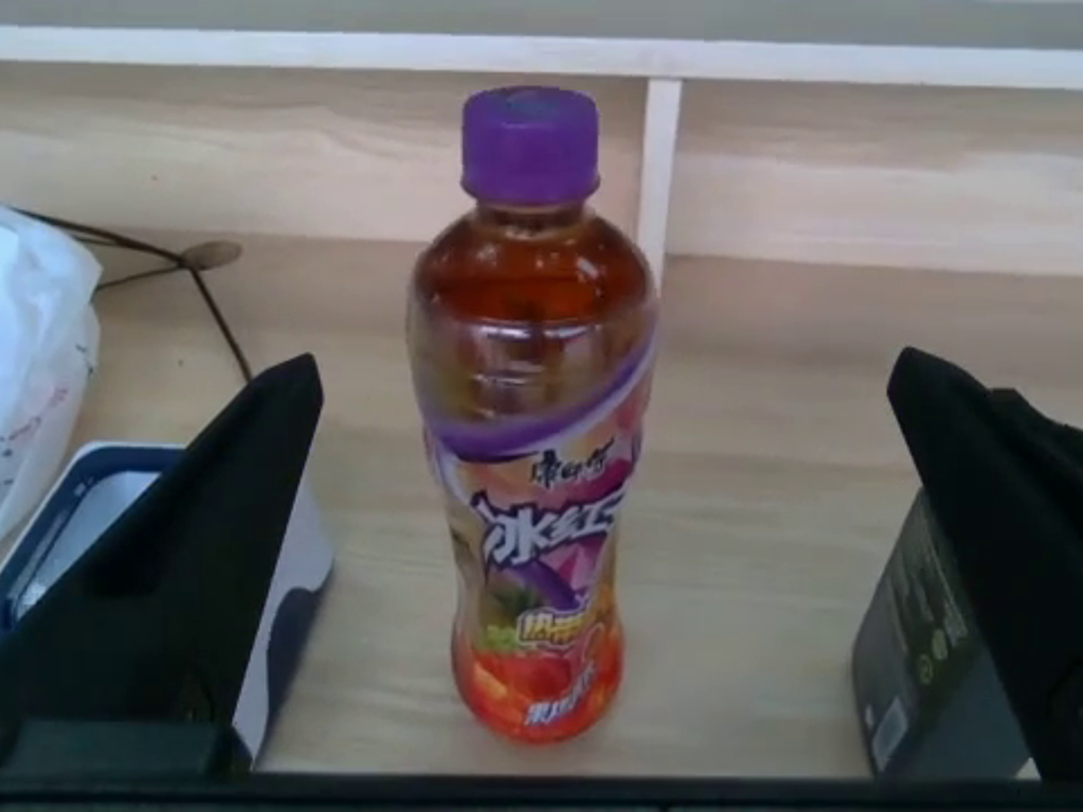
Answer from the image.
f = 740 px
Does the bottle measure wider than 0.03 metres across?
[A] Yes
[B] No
A
